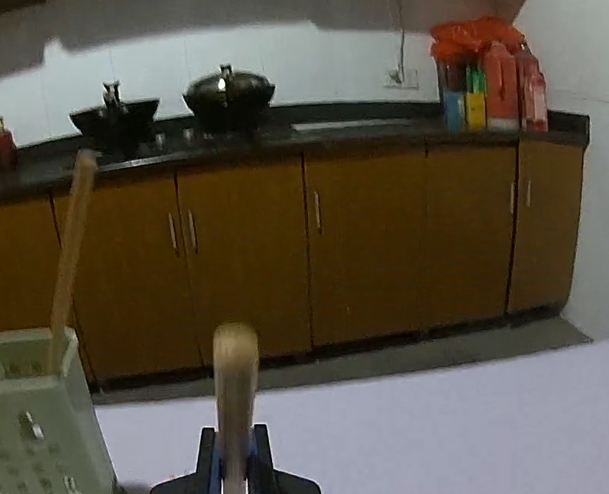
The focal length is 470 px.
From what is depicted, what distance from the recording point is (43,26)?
1565 mm

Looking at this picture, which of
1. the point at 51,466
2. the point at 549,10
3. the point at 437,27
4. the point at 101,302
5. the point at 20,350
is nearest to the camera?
the point at 51,466

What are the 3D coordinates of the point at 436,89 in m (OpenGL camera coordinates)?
(0.618, 0.734, -2.037)

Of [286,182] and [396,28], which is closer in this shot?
[286,182]

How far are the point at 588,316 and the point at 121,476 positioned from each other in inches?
77.11

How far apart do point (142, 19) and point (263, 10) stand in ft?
1.591

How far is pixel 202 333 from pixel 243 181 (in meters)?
0.511

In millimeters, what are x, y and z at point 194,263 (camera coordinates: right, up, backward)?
(-335, -49, -1415)

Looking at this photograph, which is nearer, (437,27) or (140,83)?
(140,83)

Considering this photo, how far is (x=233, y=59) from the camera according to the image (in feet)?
5.918

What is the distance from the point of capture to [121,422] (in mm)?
398

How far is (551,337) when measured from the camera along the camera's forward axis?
68.41 inches

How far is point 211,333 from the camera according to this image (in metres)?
1.496

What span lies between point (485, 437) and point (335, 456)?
0.138m

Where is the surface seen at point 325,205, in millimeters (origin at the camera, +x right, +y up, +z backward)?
(67, 129, -1465)

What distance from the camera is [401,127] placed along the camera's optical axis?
1659 millimetres

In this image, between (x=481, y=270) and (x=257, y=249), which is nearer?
(x=257, y=249)

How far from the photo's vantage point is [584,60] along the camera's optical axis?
154.6 centimetres

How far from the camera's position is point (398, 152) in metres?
1.477

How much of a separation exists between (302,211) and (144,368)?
0.739 m

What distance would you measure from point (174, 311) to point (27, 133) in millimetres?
1019

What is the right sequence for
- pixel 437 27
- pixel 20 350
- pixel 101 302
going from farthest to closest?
1. pixel 437 27
2. pixel 101 302
3. pixel 20 350

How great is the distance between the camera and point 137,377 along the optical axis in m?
1.525
